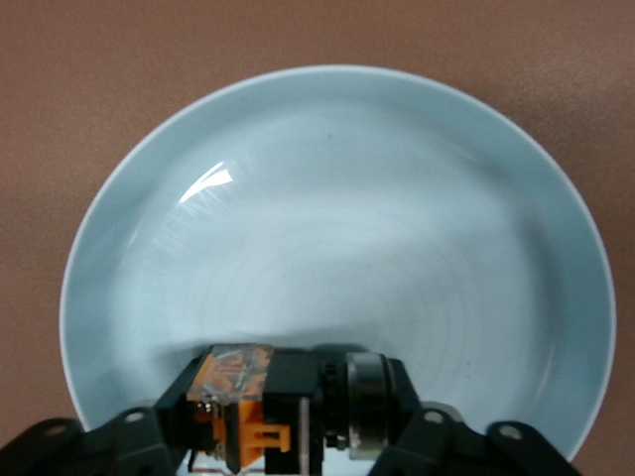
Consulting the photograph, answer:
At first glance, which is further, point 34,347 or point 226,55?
point 34,347

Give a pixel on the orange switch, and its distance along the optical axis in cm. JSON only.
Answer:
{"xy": [256, 407], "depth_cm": 11.7}

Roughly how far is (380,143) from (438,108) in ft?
0.067

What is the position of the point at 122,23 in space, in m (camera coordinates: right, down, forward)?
(-0.067, -0.074, 0.128)

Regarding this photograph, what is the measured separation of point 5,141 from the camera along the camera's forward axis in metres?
0.136

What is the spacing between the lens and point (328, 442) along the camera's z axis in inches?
4.86

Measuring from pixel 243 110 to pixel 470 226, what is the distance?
86 millimetres

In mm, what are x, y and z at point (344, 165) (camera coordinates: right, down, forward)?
(8, -26, 130)

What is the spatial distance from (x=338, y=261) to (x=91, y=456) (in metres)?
0.092

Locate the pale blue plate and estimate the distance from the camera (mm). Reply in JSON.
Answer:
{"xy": [337, 198], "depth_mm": 133}

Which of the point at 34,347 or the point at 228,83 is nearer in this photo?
the point at 228,83

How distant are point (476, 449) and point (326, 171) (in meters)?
0.094

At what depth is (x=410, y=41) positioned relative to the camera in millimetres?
129

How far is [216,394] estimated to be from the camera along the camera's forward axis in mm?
119

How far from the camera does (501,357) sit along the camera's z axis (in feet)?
0.473

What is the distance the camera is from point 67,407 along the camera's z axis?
15.9cm

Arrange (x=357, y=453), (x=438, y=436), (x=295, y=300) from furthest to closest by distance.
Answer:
(x=295, y=300)
(x=357, y=453)
(x=438, y=436)

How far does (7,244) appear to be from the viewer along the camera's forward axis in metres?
0.144

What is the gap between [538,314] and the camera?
13.7cm
